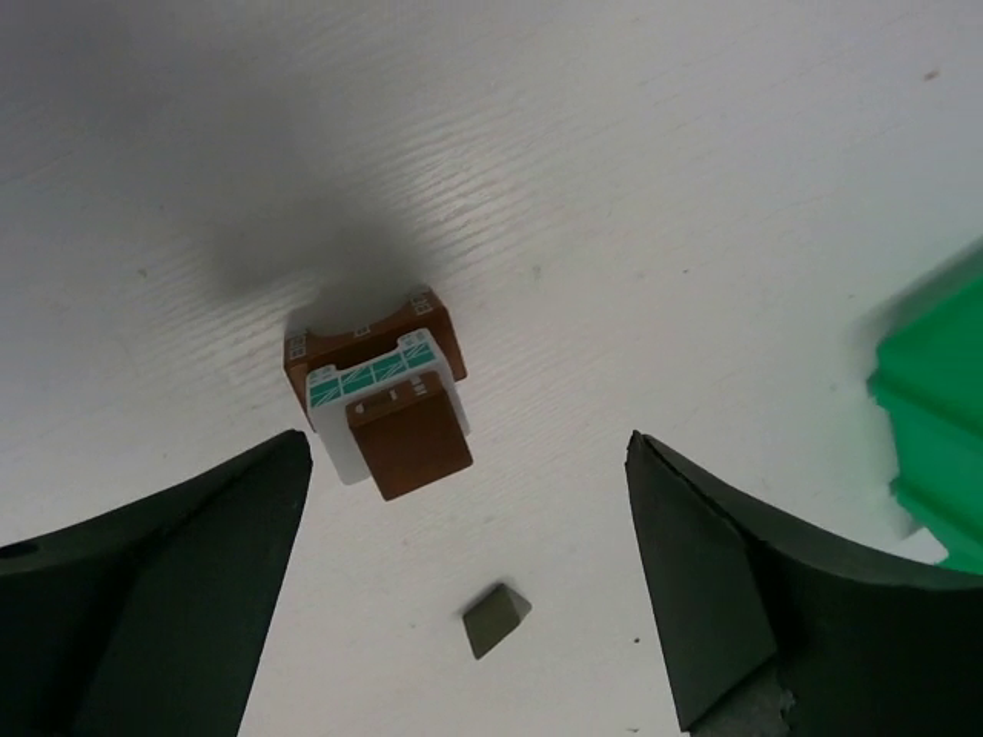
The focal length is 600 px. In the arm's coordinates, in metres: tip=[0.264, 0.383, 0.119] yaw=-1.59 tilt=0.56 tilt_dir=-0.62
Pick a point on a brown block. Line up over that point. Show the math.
Brown block: at (404, 426)
Going straight down, the gripper lands at: (434, 391)
Error right in the picture ~ -0.010 m
Error up in the picture ~ -0.008 m
Picture right, in the arm's axes = (cos(yaw), sin(yaw)) = (cos(-1.59), sin(-1.59)) = (-0.019, -1.000)
Picture up, in the arm's axes = (-sin(yaw), cos(yaw)) = (1.000, -0.019)
Move = error right * picture right + error up * picture up = -0.010 * (-0.019, -1.000) + (-0.008) * (1.000, -0.019) = (-0.008, 0.010) m
Goal = tip + move = (0.264, 0.383) + (-0.008, 0.010) = (0.256, 0.393) m
Distance to move = sqrt((-0.008)**2 + 0.010**2) = 0.013 m
Lined up to begin with (within 0.02 m)? 0.013 < 0.02, so yes
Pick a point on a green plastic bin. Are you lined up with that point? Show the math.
Green plastic bin: at (926, 383)
Going straight down, the gripper lands at: (434, 391)
Error right in the picture ~ 0.259 m
Error up in the picture ~ -0.049 m
Picture right, in the arm's axes = (cos(yaw), sin(yaw)) = (cos(-1.59), sin(-1.59)) = (-0.019, -1.000)
Picture up, in the arm's axes = (-sin(yaw), cos(yaw)) = (1.000, -0.019)
Move = error right * picture right + error up * picture up = 0.259 * (-0.019, -1.000) + (-0.049) * (1.000, -0.019) = (-0.054, -0.258) m
Goal = tip + move = (0.264, 0.383) + (-0.054, -0.258) = (0.210, 0.125) m
Distance to move = sqrt((-0.054)**2 + (-0.258)**2) = 0.264 m
Lined up (within 0.02 m)? 0.264 >= 0.02, so no
